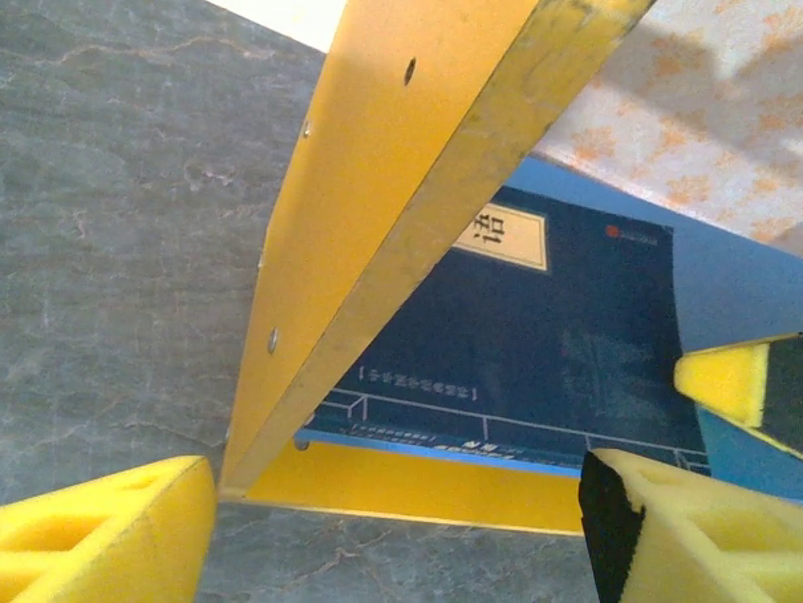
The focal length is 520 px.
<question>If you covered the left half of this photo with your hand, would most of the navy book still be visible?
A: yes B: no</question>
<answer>A</answer>
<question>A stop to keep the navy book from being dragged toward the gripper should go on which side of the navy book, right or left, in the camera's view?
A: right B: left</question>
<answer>B</answer>
